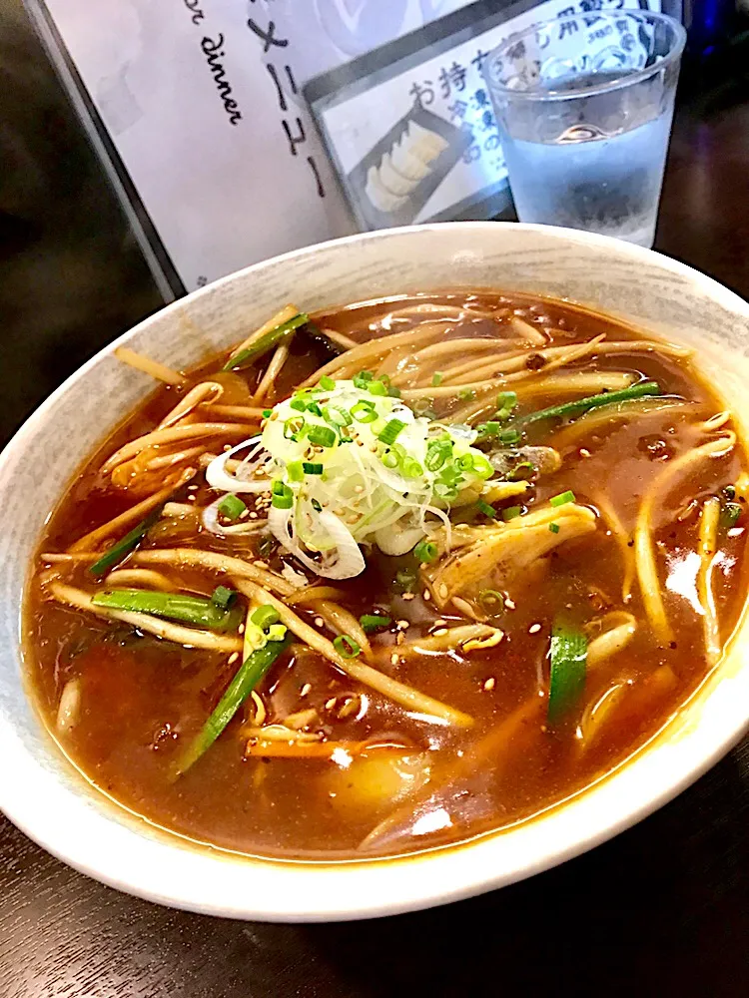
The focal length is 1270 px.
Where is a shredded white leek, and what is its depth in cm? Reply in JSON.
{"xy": [354, 473], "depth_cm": 33.4}
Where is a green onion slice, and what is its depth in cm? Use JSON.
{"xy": [170, 607], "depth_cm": 34.3}
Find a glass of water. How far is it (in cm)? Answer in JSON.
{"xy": [587, 118], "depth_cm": 43.4}
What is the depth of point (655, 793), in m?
0.266
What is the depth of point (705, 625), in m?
0.312
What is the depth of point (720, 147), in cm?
53.1
